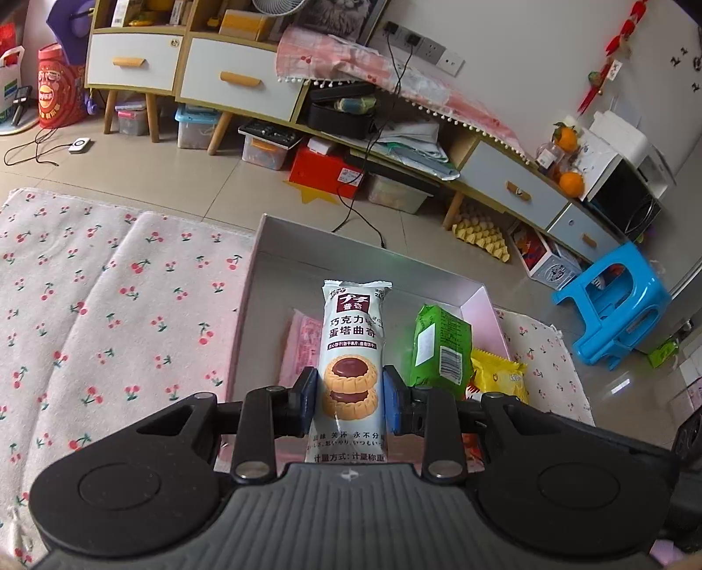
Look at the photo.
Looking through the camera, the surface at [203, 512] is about 44 millimeters away.
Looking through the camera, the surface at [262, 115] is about 816 millimeters away.
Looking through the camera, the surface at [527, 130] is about 1046 millimeters away.
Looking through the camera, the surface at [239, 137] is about 952 millimeters away.
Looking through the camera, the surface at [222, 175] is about 889 millimeters away.
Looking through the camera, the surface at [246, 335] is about 241 millimeters away.
